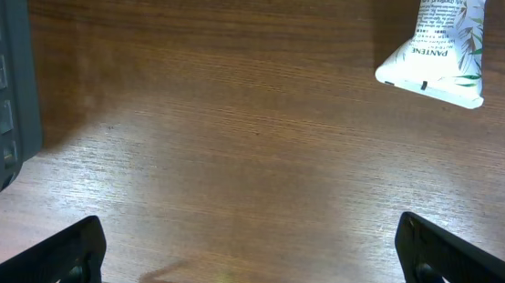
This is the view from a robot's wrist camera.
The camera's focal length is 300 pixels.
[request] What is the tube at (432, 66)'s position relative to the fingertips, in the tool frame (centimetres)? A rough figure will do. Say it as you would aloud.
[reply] right thirteen centimetres; up two centimetres; forward thirteen centimetres
